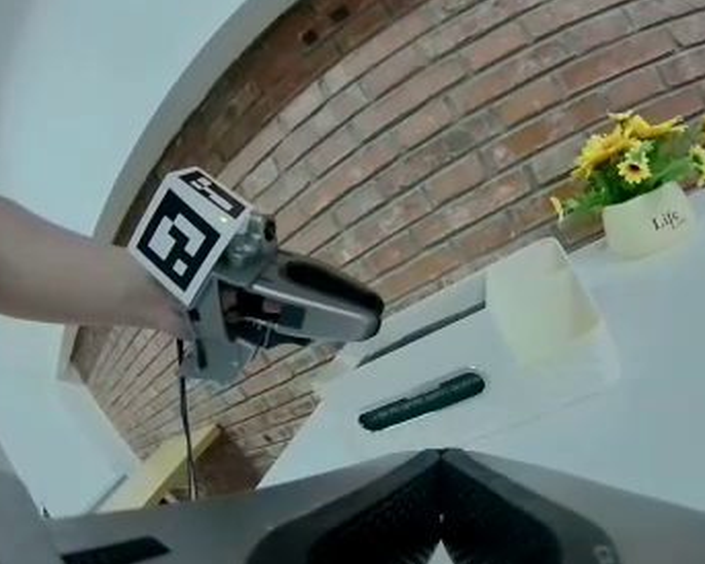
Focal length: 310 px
Question: What's the straight distance from the spot at column 366, row 260 over to the spot at column 424, row 398? Answer in meters.
Answer: 0.443 metres

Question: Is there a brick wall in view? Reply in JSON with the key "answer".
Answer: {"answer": "yes"}

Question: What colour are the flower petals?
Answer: The flower petals are yellow.

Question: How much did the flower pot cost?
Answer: The photo can't show what the flower pot cost, so I can't tell.

Question: checking depth order, the spot at column 183, row 320 or the holder at column 539, row 307 nearer the camera?
Answer: the holder at column 539, row 307

Question: Which has the lower depth value, the spot at column 424, row 398 or the spot at column 527, row 204?
Answer: the spot at column 424, row 398

